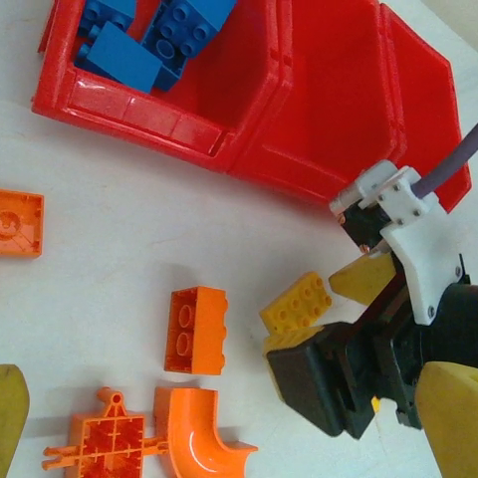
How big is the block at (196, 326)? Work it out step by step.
True span ~ 4.7 cm
Opposite edges: (193, 374), (200, 286)
Span in pixels = sqrt((200 - 193)**2 + (374 - 286)**2) = 88 px
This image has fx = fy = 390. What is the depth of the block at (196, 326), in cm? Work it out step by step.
Depth = focal length * true span / span in pixels = 390 * 4.7 / 88 = 20.8 cm
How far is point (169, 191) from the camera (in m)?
0.26
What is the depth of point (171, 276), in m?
0.25
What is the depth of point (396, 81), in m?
0.31
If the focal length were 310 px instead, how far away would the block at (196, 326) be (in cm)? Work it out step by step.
Depth = focal length * true span / span in pixels = 310 * 4.7 / 88 = 16.6 cm
